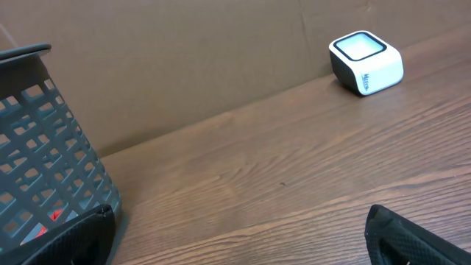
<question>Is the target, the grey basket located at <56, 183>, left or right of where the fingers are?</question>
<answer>It's left for the grey basket located at <56, 183>.</answer>
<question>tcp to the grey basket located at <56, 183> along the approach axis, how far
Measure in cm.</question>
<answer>Approx. 14.4 centimeters.</answer>
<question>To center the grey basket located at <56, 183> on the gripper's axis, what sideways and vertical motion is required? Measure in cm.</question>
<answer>Move the gripper 20.4 centimeters left and 9.7 centimeters down.</answer>
